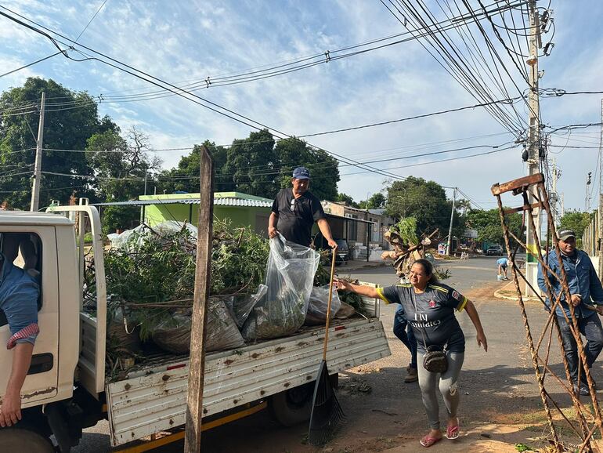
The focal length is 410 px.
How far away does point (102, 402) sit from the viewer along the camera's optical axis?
8.77 feet

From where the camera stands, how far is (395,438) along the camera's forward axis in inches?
146

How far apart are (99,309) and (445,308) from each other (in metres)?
2.65

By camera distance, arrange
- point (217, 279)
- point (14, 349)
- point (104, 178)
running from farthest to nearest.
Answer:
point (104, 178)
point (217, 279)
point (14, 349)

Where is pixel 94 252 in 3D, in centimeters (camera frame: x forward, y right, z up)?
(264, -132, -17)

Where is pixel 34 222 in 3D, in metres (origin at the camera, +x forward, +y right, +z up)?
(2.50, -1.61, 0.03)

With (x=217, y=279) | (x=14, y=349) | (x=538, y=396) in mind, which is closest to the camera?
(x=14, y=349)

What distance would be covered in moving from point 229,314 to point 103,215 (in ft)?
82.2

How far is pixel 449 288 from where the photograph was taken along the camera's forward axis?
3.65 m

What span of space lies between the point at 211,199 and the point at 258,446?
261 centimetres

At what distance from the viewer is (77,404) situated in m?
2.81

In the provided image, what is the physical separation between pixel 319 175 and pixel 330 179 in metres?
1.41

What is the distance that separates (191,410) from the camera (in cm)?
236

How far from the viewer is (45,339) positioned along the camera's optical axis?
2.45m

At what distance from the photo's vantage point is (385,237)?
206 inches

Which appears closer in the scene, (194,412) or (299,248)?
(194,412)

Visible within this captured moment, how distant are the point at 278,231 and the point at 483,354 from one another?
4.29m

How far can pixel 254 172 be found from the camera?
122ft

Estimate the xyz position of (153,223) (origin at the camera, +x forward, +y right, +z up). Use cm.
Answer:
(475, -170, 3)

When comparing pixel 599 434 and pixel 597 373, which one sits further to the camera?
pixel 597 373

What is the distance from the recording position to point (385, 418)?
4.21 metres

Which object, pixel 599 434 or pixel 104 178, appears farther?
pixel 104 178

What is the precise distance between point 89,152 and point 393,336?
34.4 metres
